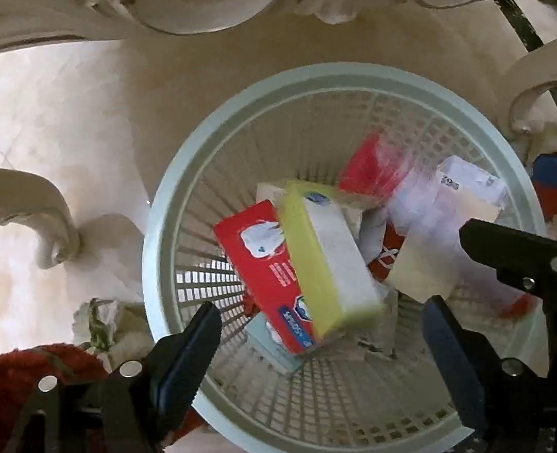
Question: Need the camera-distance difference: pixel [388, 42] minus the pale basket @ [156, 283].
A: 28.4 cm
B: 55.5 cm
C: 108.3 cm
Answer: A

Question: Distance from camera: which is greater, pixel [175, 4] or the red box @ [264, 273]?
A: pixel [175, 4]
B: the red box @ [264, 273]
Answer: B

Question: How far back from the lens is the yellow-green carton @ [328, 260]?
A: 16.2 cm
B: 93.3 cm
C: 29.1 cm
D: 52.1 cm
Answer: A

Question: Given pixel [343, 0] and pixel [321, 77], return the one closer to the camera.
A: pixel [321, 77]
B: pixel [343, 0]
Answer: B

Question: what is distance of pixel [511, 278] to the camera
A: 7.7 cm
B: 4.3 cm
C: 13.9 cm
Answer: A

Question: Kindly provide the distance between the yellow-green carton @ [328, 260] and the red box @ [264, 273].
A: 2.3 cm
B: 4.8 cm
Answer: B

